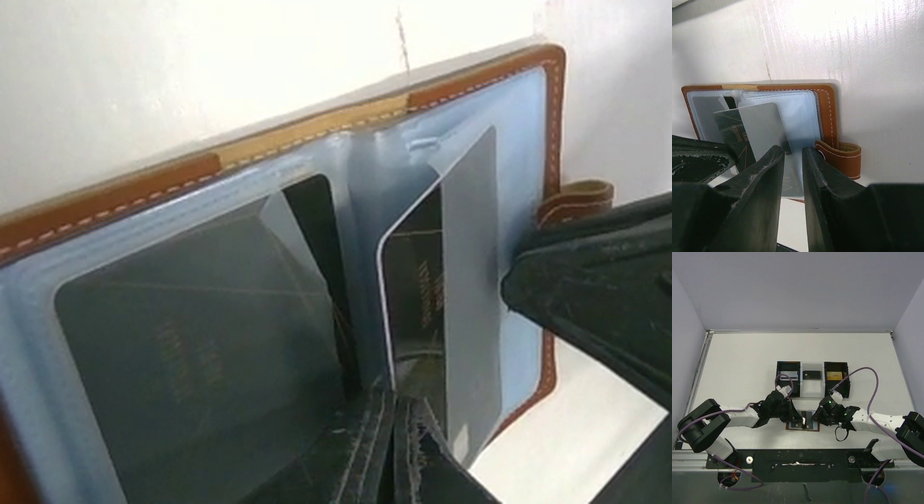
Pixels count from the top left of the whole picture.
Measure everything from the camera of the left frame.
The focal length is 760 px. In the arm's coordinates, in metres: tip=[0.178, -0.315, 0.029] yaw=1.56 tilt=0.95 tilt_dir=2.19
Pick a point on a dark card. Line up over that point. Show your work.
Dark card: at (178, 373)
Spot straight below the gripper: (346, 382)
Error right in the image ≈ -0.037 m
Error up in the image ≈ 0.016 m
Image right, in the arm's axes = (cos(yaw), sin(yaw)) = (cos(1.56), sin(1.56)) = (0.011, 1.000)
Image up, in the arm's axes = (-sin(yaw), cos(yaw)) = (-1.000, 0.011)
Move = error right × image right + error up × image up = -0.037 × (0.011, 1.000) + 0.016 × (-1.000, 0.011) = (-0.016, -0.037) m
Target = tip + move = (0.178, -0.315) + (-0.016, -0.037) = (0.162, -0.352) m
Length of the move = √((-0.016)² + (-0.037)²) = 0.040 m
Lined up to begin with (within 0.02 m)? 0.040 ≥ 0.02, so no
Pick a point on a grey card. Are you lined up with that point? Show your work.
Grey card: at (449, 267)
Spot straight below the gripper: (346, 382)
Error right in the image ≈ 0.024 m
Error up in the image ≈ 0.021 m
Image right, in the arm's axes = (cos(yaw), sin(yaw)) = (cos(1.56), sin(1.56)) = (0.011, 1.000)
Image up, in the arm's axes = (-sin(yaw), cos(yaw)) = (-1.000, 0.011)
Move = error right × image right + error up × image up = 0.024 × (0.011, 1.000) + 0.021 × (-1.000, 0.011) = (-0.021, 0.024) m
Target = tip + move = (0.178, -0.315) + (-0.021, 0.024) = (0.157, -0.291) m
Length of the move = √((-0.021)² + 0.024²) = 0.032 m
Lined up (within 0.02 m)? 0.032 ≥ 0.02, so no
